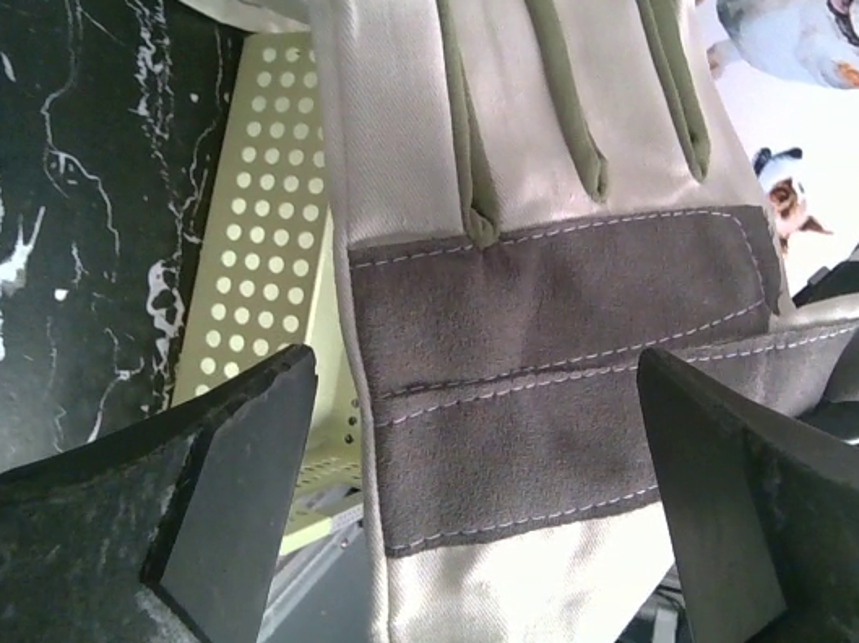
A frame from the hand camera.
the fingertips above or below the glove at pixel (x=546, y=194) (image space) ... below
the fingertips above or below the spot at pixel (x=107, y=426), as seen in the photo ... above
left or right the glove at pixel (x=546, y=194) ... right
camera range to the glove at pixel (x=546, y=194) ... 152 millimetres
